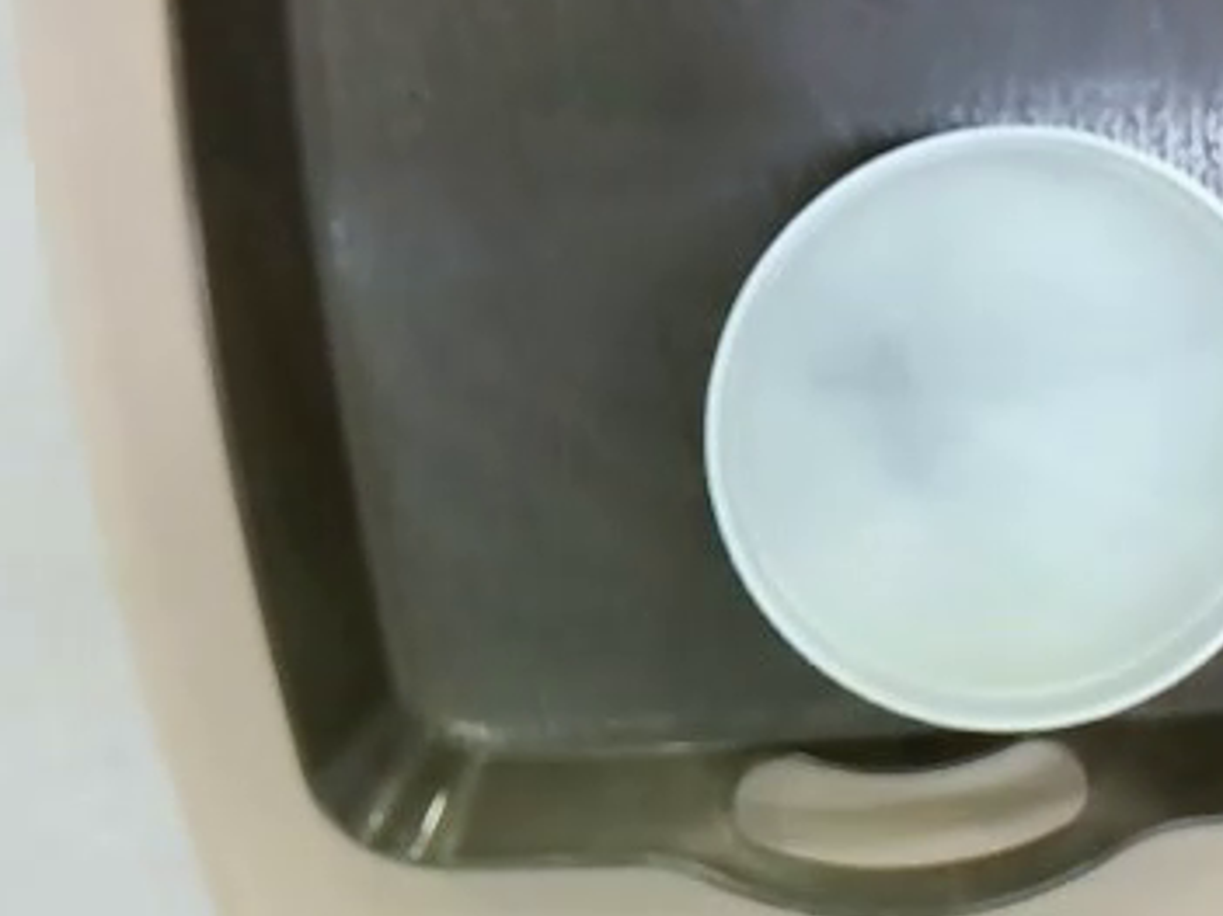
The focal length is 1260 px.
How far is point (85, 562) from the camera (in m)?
0.28
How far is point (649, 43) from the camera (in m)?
0.24
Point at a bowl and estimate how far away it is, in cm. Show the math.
Location: (1015, 426)
Edges: (1013, 127), (1013, 733)
Size in the image = 733 - 127 = 606 px
True size ~ 13.3 cm
Depth = focal length * true size / size in the image = 1260 * 13.3 / 606 = 27.7 cm
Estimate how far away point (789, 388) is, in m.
0.27
